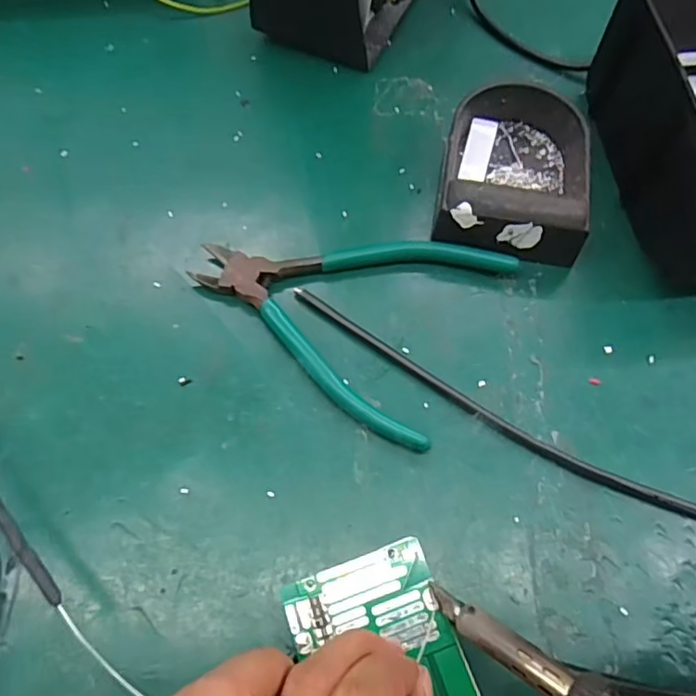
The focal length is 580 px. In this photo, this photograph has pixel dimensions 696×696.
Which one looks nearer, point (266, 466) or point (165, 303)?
point (266, 466)

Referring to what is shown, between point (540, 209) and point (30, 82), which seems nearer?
point (540, 209)

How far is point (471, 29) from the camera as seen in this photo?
389 mm

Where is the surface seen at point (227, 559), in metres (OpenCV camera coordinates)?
(-0.052, 0.091, 0.247)

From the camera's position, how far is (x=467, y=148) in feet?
1.098

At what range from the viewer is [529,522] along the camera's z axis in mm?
253

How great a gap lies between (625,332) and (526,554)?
125mm

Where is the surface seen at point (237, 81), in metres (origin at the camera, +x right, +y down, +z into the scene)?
(-0.071, -0.171, 0.369)

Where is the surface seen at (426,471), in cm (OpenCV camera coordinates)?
(3.6, 5.7, 26.2)

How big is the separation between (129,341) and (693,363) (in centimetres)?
28.3

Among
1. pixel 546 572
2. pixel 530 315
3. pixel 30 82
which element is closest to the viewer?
pixel 546 572

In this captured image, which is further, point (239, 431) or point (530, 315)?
point (530, 315)

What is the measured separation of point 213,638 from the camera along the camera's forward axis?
0.763ft

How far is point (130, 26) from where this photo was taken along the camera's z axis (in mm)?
395

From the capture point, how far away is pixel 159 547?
0.249m

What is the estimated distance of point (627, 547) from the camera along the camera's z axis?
0.248m

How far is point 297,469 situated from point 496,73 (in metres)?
0.283

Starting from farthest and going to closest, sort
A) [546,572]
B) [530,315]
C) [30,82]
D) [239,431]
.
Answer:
[30,82], [530,315], [239,431], [546,572]

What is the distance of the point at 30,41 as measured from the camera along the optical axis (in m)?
0.386

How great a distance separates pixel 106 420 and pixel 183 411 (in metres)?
0.037

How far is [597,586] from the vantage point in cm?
24.2

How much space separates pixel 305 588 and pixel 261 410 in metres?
0.083

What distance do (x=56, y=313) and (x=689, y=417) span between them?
0.319 meters
